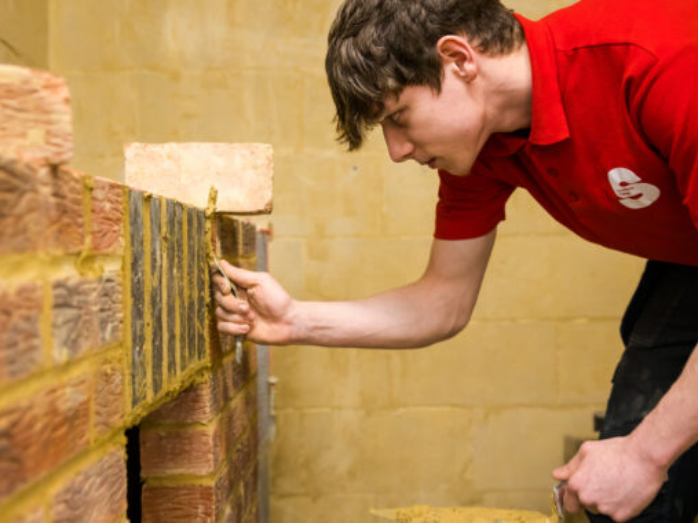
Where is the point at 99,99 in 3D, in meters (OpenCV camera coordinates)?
(-1.00, -0.65, 2.70)

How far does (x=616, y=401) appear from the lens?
1.63m

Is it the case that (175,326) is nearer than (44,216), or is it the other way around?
(44,216)

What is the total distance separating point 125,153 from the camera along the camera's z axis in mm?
1480

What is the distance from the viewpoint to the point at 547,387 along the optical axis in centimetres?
281

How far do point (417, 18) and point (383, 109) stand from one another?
18 centimetres

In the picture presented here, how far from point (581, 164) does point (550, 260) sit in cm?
155

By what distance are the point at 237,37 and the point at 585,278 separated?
1719 mm

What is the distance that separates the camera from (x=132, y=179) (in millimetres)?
1474

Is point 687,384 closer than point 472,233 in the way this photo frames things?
Yes

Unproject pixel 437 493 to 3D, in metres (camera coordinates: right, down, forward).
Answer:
(0.36, 0.96, 2.80)

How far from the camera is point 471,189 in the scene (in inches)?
64.0

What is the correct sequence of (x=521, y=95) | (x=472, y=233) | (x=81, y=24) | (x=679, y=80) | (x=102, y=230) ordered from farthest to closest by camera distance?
(x=81, y=24), (x=472, y=233), (x=521, y=95), (x=679, y=80), (x=102, y=230)

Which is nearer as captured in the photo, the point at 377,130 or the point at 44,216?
the point at 44,216

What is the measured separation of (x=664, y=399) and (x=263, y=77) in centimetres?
203

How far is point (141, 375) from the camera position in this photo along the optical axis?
1.03 meters

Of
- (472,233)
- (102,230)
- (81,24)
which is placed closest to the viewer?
(102,230)

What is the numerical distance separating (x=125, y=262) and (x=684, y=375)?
0.94 meters

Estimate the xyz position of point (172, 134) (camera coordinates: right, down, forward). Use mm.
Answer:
(-712, -514, 2716)

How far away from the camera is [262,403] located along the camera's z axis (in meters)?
2.35

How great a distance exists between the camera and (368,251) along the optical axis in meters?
2.77

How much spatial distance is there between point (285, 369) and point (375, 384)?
37 centimetres

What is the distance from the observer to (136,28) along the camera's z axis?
106 inches
